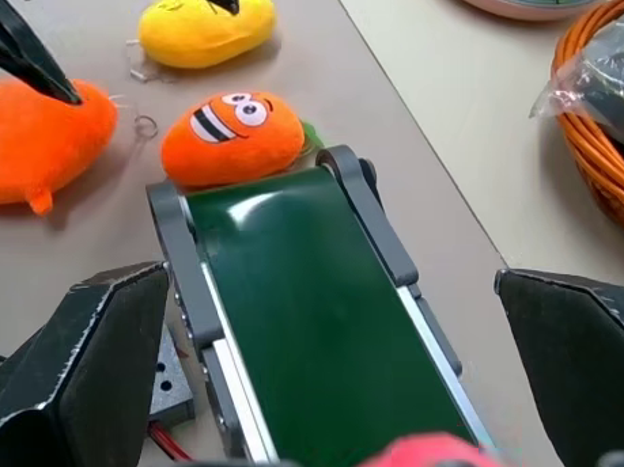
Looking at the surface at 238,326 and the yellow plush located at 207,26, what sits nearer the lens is the surface at 238,326.
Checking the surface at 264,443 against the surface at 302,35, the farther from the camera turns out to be the surface at 302,35.
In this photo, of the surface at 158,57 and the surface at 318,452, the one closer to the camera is the surface at 318,452.
